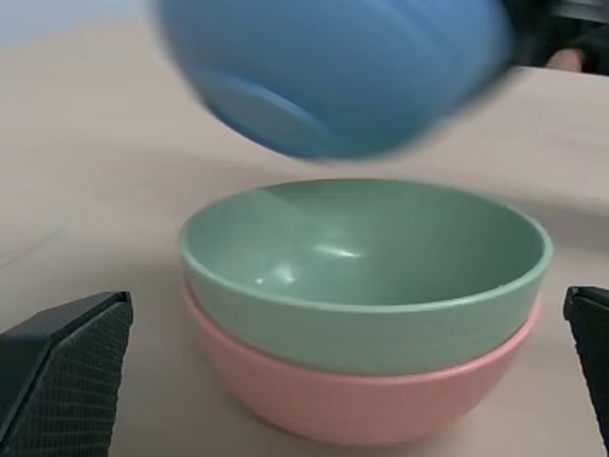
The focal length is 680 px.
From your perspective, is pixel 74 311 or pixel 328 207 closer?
pixel 74 311

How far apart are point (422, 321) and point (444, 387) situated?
2.8 cm

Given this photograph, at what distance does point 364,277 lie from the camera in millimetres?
291

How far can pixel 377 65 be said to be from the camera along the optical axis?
0.662ft

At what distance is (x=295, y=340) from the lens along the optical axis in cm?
19.3

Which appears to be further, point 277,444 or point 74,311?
point 277,444

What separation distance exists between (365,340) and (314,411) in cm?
3.4

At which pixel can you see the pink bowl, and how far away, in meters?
(340, 399), 0.199 meters

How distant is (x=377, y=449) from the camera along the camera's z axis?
0.764 feet

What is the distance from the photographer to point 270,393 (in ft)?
0.685

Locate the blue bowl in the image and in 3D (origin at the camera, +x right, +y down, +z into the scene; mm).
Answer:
[316,11], at (3, -62, 193)

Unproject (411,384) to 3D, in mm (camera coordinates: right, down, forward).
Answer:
(31, 46, 195)

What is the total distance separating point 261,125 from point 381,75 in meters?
0.042

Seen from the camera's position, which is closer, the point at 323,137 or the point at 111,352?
the point at 111,352

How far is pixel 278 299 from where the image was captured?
190 millimetres

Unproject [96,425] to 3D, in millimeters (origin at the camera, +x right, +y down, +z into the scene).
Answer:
(-26, 25, 84)

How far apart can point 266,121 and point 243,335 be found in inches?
2.70

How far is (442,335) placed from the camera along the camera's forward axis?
191mm

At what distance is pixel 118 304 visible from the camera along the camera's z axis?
9.6cm
